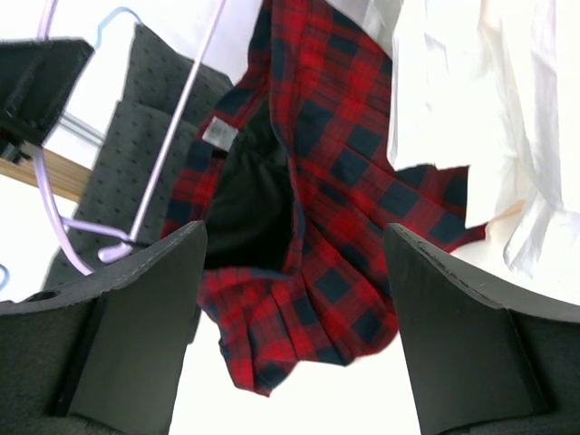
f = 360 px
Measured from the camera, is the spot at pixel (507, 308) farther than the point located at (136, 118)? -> No
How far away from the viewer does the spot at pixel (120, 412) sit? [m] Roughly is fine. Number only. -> 0.08
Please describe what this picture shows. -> The picture shows a plaid garment with a dark interior lying on a white surface between two dark gripper fingers, with a dark grey item and thin pale rods on the left and crumpled white material on the right.
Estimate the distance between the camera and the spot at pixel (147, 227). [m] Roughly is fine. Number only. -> 0.43
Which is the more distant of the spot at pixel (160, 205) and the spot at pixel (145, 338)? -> spot at pixel (160, 205)
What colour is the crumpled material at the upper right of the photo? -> The crumpled material is white.
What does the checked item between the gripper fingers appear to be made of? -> It appears to be made of woven fabric.
